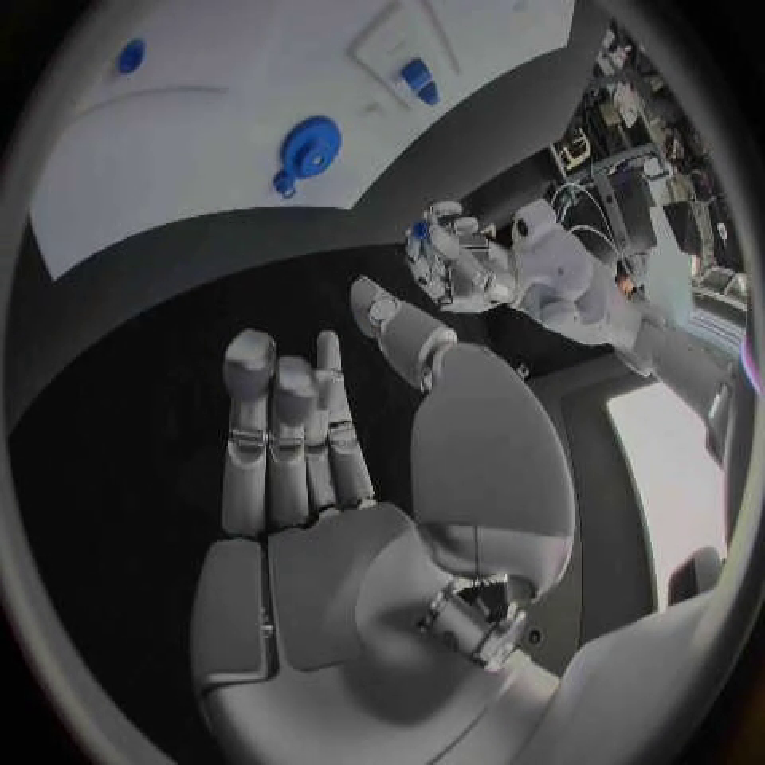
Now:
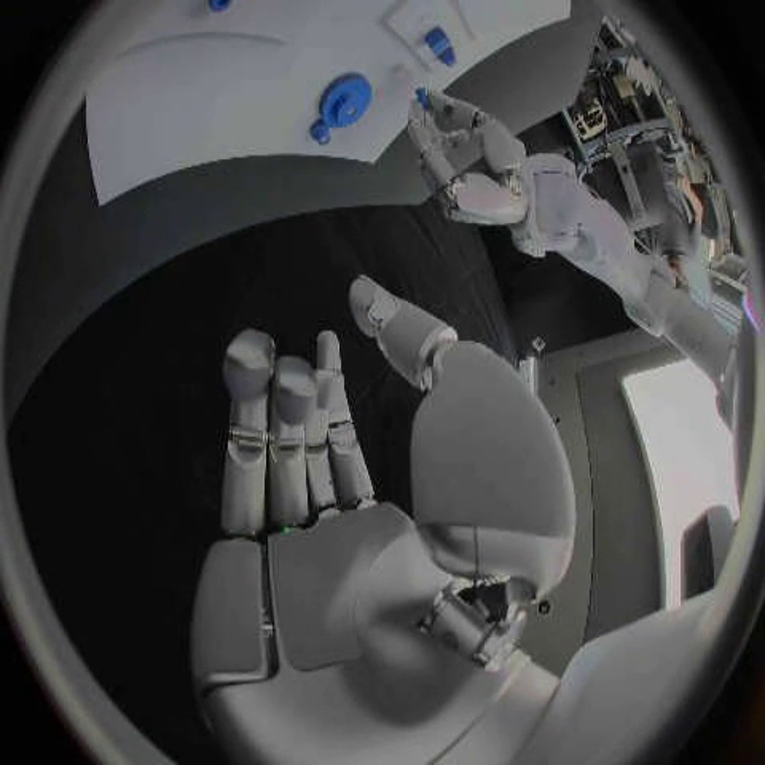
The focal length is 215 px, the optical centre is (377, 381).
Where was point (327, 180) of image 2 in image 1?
[299, 229]
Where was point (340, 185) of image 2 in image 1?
[314, 233]
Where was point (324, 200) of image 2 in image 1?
[298, 247]
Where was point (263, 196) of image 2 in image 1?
[230, 251]
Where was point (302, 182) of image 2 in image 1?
[271, 233]
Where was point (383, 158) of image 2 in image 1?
[359, 204]
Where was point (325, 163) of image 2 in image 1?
[296, 213]
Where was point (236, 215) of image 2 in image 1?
[203, 272]
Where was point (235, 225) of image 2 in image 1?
[202, 280]
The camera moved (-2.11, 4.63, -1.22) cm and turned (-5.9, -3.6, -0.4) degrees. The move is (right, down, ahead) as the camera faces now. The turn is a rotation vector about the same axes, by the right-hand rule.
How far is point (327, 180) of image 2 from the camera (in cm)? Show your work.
Match in image 1: (299, 229)
Lens distortion: too large to triangulate
Depth by eye ~ 30.7 cm
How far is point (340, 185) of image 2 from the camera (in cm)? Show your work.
Match in image 1: (314, 233)
Lens distortion: too large to triangulate
Depth by eye ~ 34.4 cm
